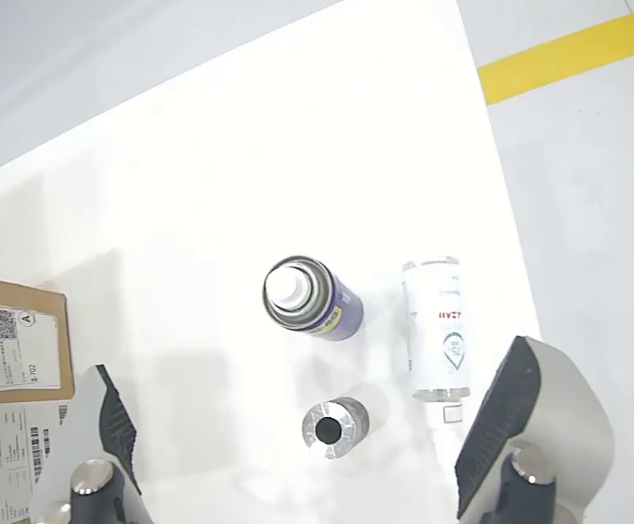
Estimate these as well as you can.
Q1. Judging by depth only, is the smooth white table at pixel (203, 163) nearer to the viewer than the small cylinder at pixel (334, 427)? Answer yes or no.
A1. no

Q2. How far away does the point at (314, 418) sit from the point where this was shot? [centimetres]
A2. 25.3

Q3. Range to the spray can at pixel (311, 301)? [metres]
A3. 0.218

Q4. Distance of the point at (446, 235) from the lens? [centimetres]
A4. 29.9

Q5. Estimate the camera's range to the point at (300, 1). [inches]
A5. 46.6

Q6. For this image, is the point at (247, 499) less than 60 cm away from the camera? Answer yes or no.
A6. yes

